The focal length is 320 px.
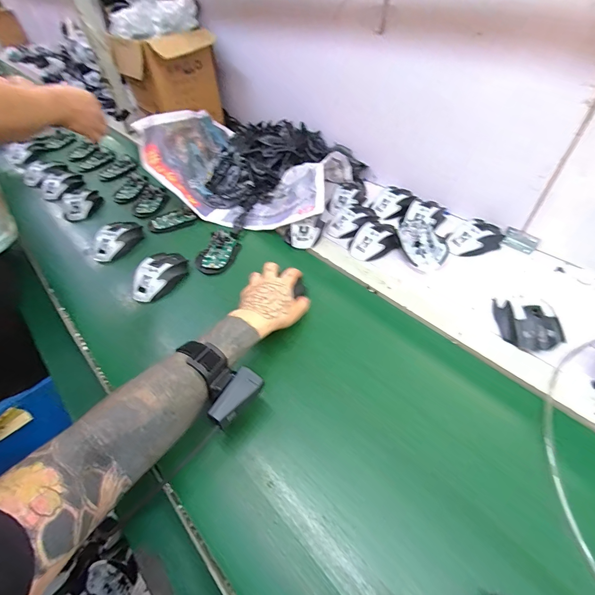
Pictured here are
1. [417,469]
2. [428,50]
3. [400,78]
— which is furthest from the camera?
[400,78]

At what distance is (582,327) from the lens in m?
0.476

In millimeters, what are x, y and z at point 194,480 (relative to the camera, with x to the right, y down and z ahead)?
(-122, 218, 385)

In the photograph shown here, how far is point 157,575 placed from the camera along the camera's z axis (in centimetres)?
31.3

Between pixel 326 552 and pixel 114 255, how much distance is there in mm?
618

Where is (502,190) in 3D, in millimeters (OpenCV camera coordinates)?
(388, -203, 612)

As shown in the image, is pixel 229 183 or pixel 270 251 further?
pixel 229 183

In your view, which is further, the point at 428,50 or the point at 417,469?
the point at 428,50

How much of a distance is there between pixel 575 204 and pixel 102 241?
0.858 meters

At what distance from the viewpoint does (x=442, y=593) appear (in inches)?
11.77

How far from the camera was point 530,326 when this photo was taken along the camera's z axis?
458 mm

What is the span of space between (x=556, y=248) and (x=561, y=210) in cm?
7.2

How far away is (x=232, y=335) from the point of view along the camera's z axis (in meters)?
0.395

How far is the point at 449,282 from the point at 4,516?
0.594 meters

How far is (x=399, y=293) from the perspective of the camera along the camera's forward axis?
548 mm

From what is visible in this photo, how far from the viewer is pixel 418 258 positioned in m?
0.587

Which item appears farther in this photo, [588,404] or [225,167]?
[225,167]

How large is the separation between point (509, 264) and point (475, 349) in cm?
21.6

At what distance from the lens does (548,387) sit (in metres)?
0.423

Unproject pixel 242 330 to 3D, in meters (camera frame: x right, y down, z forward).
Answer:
(-0.069, 0.041, 0.403)

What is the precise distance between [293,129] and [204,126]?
26.6 centimetres

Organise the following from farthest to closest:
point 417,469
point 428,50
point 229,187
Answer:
1. point 229,187
2. point 428,50
3. point 417,469

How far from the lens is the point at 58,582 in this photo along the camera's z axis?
1.885 ft
